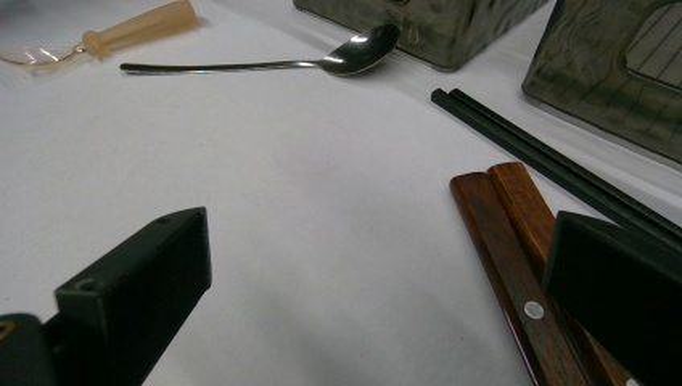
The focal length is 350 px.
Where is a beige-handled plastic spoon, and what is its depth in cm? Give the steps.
Location: (169, 20)
Opposite edges: (97, 33), (104, 57)
Size in pixels = sqrt((104 - 97)^2 + (57 - 33)^2) = 25 px
Actual size ≈ 1.7 cm
Distance from the camera = focal length * actual size / size in pixels = 350 * 1.7 / 25 = 23.8 cm
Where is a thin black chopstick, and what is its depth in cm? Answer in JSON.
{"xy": [602, 197], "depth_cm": 14.5}
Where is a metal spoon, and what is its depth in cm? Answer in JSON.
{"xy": [359, 53], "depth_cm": 20.3}
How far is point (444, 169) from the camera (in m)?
0.162
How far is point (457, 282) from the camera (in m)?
0.128
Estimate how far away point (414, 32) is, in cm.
20.5
